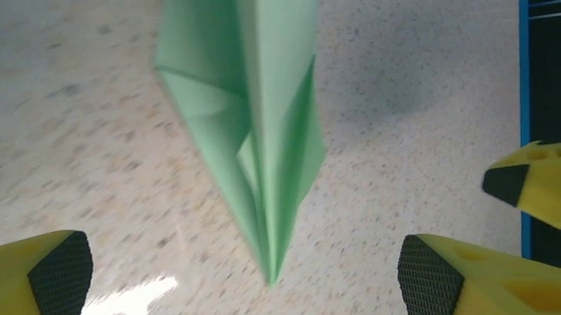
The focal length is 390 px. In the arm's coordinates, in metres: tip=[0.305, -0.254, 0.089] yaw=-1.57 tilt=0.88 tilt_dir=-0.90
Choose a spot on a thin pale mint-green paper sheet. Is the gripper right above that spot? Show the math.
Thin pale mint-green paper sheet: pixel (235, 53)
Spot straight below the gripper: (108, 200)
Gap right in the picture ≈ 0.063 m
Gap up in the picture ≈ 0.063 m
Picture right, in the arm's axes = (cos(yaw), sin(yaw)) = (cos(-1.57), sin(-1.57)) = (0.001, -1.000)
Picture up, in the arm's axes = (-sin(yaw), cos(yaw)) = (1.000, 0.001)
Move = gap right × picture right + gap up × picture up = 0.063 × (0.001, -1.000) + 0.063 × (1.000, 0.001) = (0.063, -0.063) m
New position = tip + move = (0.305, -0.254) + (0.063, -0.063) = (0.368, -0.317) m
Distance to move = √(0.063² + (-0.063)²) = 0.089 m
Lined up (within 0.02 m)? 0.089 ≥ 0.02, so no
